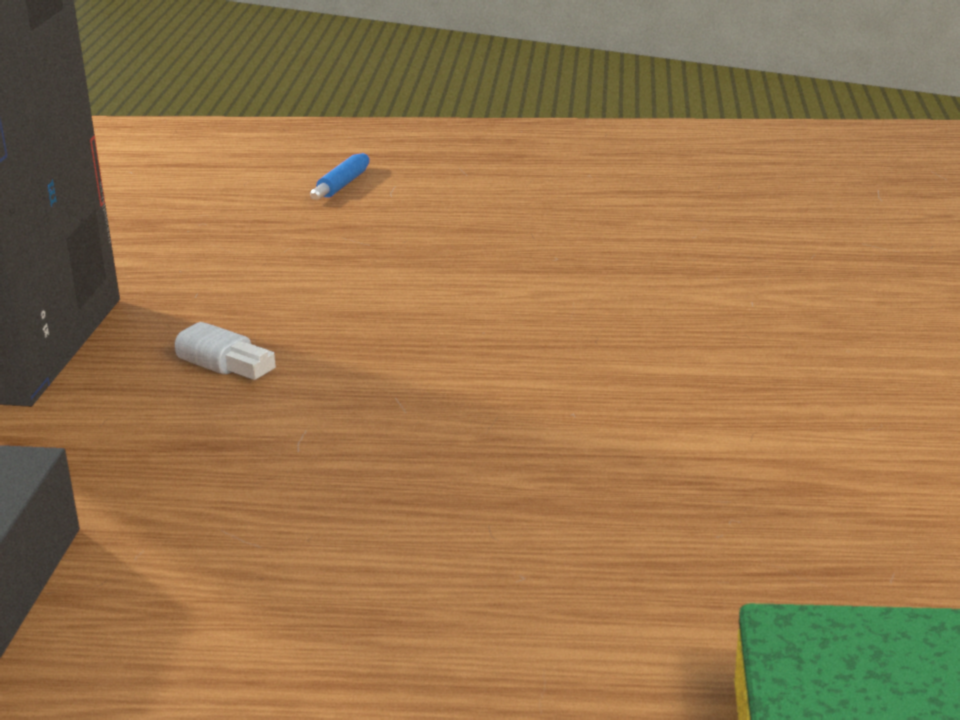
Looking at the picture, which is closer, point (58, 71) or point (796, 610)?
point (796, 610)

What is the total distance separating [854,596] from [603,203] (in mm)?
313

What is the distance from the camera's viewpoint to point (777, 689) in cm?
37.8

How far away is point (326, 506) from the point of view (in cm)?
50.5

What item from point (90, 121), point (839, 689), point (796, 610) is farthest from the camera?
point (90, 121)

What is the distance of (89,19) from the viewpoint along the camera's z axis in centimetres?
426.9

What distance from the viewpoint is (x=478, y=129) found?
822 mm

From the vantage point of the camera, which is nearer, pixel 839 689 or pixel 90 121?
pixel 839 689

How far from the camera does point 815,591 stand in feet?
1.501

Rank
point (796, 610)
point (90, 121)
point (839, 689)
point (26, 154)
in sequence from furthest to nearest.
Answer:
point (90, 121), point (26, 154), point (796, 610), point (839, 689)

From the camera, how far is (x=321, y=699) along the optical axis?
421mm

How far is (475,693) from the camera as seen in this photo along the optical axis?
1.382 ft

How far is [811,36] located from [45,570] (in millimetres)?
3373

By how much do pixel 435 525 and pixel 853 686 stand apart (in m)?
0.160

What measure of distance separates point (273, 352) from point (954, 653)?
0.289 metres

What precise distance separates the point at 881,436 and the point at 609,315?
0.435ft

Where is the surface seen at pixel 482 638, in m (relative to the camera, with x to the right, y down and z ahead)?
(0.001, 0.081, 0.442)

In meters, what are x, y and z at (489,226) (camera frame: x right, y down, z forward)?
(0.004, -0.062, 0.706)

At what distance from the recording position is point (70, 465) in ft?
1.745

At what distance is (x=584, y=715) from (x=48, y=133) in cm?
30.6

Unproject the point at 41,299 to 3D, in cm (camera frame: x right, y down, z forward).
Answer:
(-16.5, -2.3, 57.1)

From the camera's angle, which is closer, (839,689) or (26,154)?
(839,689)

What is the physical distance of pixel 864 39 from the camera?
354.7cm
